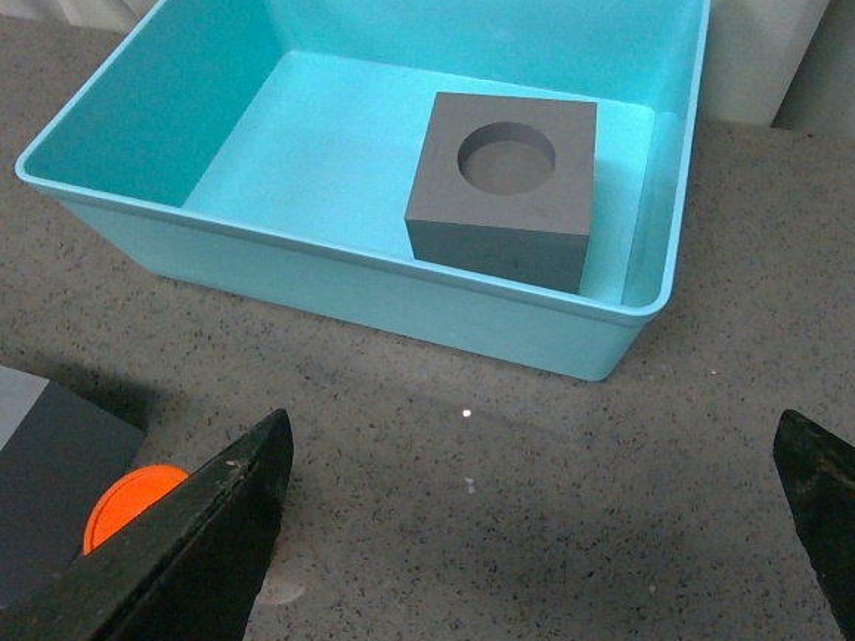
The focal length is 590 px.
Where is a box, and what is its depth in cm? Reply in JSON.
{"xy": [371, 288], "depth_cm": 28.9}
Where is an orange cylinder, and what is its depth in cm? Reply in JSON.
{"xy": [126, 499], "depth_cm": 22.8}
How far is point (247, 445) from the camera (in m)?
0.09
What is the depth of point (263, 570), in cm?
8.8
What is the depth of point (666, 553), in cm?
27.9
